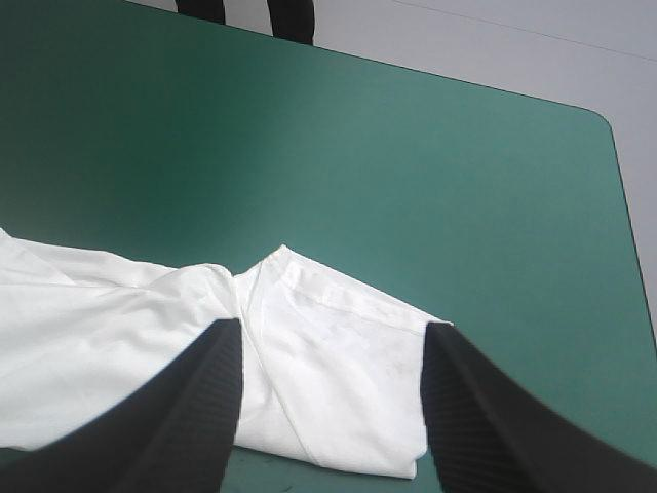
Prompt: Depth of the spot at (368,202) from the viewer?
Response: 54.7 cm

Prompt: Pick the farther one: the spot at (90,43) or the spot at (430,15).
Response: The spot at (430,15)

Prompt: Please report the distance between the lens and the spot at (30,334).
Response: 39.6 cm

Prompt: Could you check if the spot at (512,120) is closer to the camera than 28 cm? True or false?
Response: False

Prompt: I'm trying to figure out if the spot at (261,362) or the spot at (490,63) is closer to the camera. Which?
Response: The spot at (261,362)

